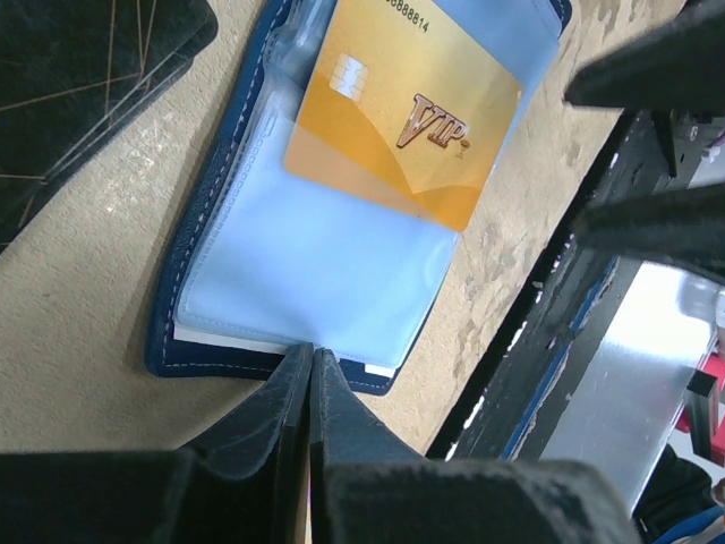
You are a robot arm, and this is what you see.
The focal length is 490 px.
Please compare the spot at pixel column 427, row 413 and the spot at pixel column 162, row 330 and say which is nearer to the camera.
The spot at pixel column 162, row 330.

Quick one: the spot at pixel column 159, row 85 nearer the lens than the spot at pixel column 559, row 253?
Yes.

is the spot at pixel column 173, row 75 nearer to camera compared to the spot at pixel column 671, row 271
Yes.

how far away is the spot at pixel column 559, row 253 from the spot at pixel column 162, row 330
Report lengths in millimeters.
220 millimetres.

Depth of the spot at pixel column 527, row 410 from the viewer, in millimeters?
291 millimetres.

how far apart the spot at pixel column 527, row 410 and the spot at pixel column 159, row 85
Report lengths in millimeters.
276 millimetres.

The spot at pixel column 427, row 413 to the spot at pixel column 671, row 271, how far, in millimeters?
318 millimetres.

